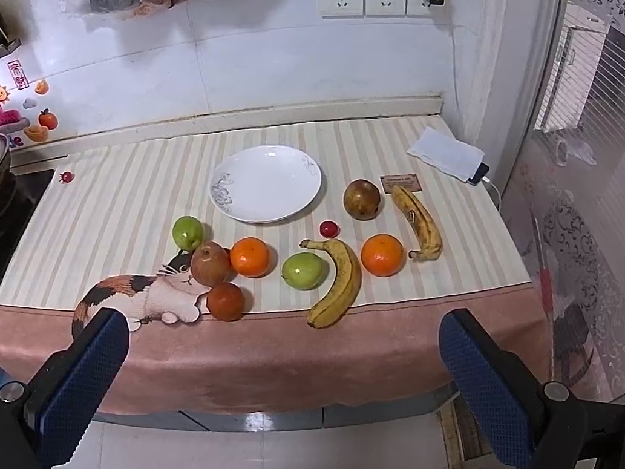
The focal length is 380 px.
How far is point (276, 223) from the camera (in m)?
0.638
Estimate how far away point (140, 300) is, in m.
0.550
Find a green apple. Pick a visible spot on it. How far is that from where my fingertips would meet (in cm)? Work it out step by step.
Where the fingertips would meet: pixel (286, 308), depth ≈ 12.9 cm
Green apple: pixel (304, 269), depth ≈ 52.0 cm
Ahead = object depth - fingertip depth = 52.0 - 12.9 = 39.1 cm
Right of the fingertips ≈ 2.9 cm
Down from the fingertips ≈ 5.4 cm
Straight-line distance = sqrt(ahead^2 + right^2 + down^2) = sqrt(39.1^2 + 2.9^2 + 5.4^2) = 39.6 cm
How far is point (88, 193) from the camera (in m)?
0.752
